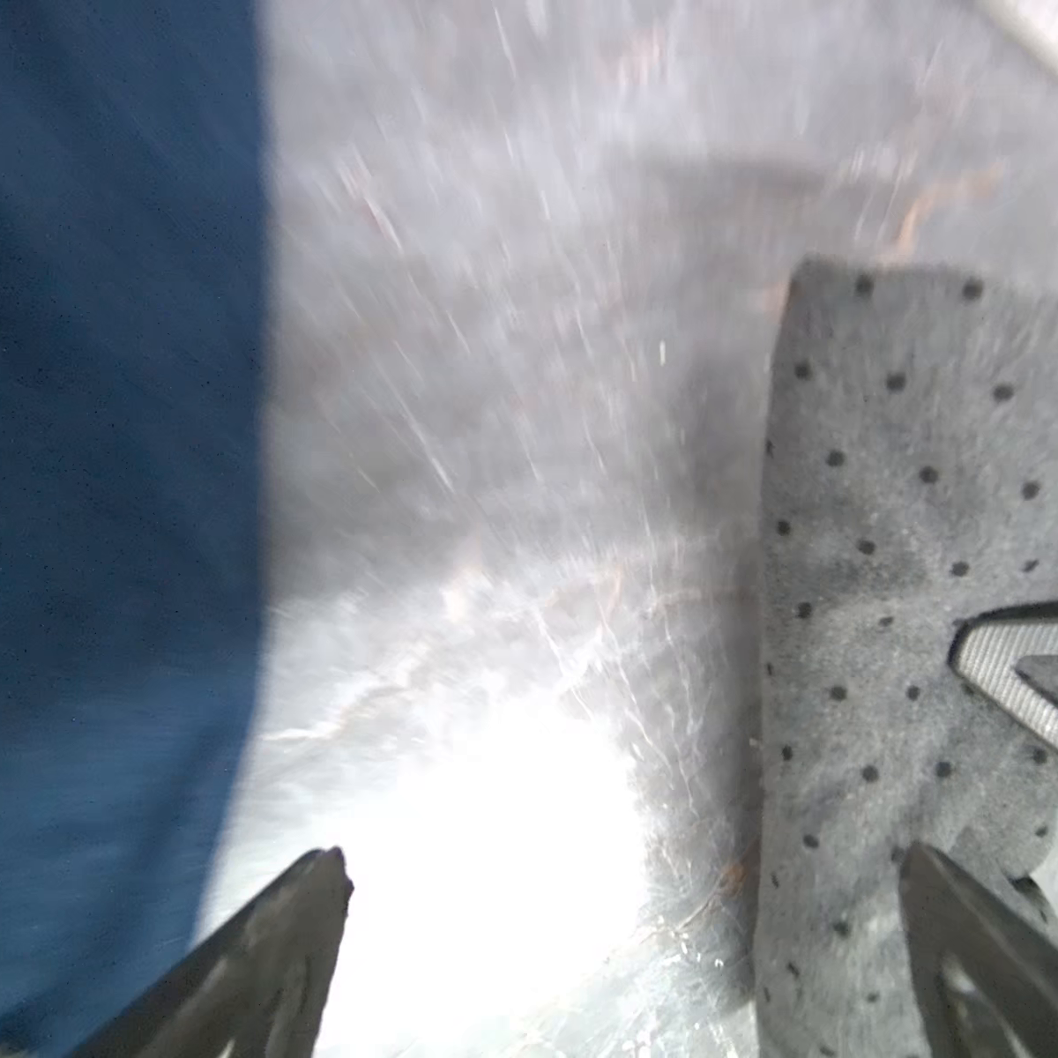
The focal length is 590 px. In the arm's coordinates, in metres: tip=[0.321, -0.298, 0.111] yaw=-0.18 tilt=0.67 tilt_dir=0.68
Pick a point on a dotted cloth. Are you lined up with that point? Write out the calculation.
Dotted cloth: at (989, 450)
Spot straight below the gripper: (477, 721)
Error right in the image ≈ 0.097 m
Error up in the image ≈ 0.070 m
Image right, in the arm's axes = (cos(yaw), sin(yaw)) = (cos(-0.18), sin(-0.18)) = (0.984, -0.179)
Image up, in the arm's axes = (-sin(yaw), cos(yaw)) = (0.179, 0.984)
Move = error right × image right + error up × image up = 0.097 × (0.984, -0.179) + 0.070 × (0.179, 0.984) = (0.108, 0.052) m
New position = tip + move = (0.321, -0.298) + (0.108, 0.052) = (0.429, -0.246) m
Distance to move = √(0.108² + 0.052²) = 0.120 m
Lined up (within 0.02 m)? 0.120 ≥ 0.02, so no
